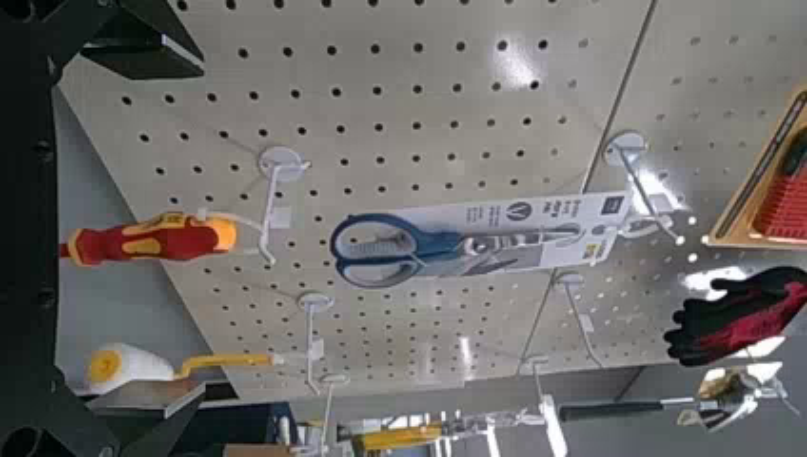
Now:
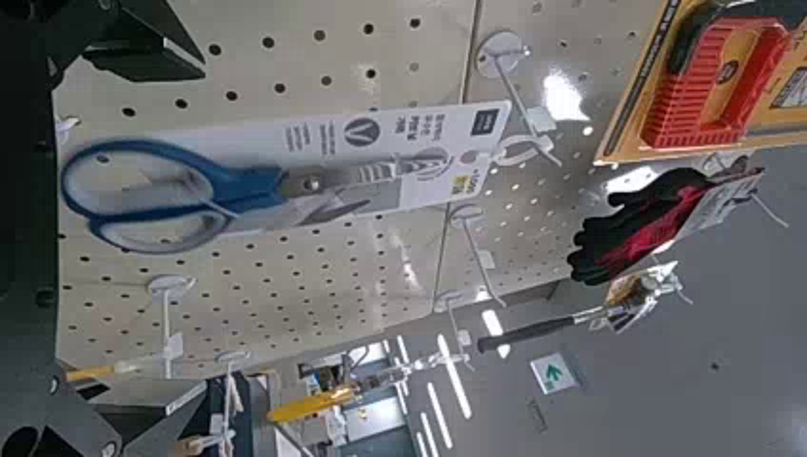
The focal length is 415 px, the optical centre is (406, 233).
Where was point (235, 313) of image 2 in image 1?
[352, 337]
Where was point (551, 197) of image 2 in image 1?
[649, 277]
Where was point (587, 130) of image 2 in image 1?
[691, 220]
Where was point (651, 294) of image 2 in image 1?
[751, 393]
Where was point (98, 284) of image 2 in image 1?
[265, 290]
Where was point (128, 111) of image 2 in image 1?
[343, 161]
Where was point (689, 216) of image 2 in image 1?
[796, 314]
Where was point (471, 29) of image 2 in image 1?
[604, 128]
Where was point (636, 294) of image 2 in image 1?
[733, 391]
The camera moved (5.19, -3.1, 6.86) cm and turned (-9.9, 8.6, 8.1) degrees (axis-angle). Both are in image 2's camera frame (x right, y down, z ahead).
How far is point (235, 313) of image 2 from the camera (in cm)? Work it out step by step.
Match in image 1: (352, 337)
Lens distortion: small
Without the rotation = (352, 337) rotated by (9.9, -8.6, -8.1) degrees = (300, 276)
Parallax in x = 300 - 235 = 65 px
Pixels from centre = 300 - 406 = -106 px
Depth = (focal length * move right - pixels from centre * move ahead) / parallax = (415 * 5.19 - (-106) * 6.86) / 65 = (2153.85 - (-727.16)) / 65 = 2881.01 / 65 = 44.3 cm
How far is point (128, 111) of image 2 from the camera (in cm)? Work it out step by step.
Match in image 1: (343, 161)
Lens distortion: small
Without the rotation = (343, 161) rotated by (9.9, -8.6, -8.1) degrees = (257, 95)
Parallax in x = 257 - 128 = 129 px
Pixels from centre = 257 - 406 = -149 px
Depth = (focal length * move right - pixels from centre * move ahead) / parallax = (415 * 5.19 - (-149) * 6.86) / 129 = (2153.85 - (-1022.14)) / 129 = 3175.99 / 129 = 24.6 cm
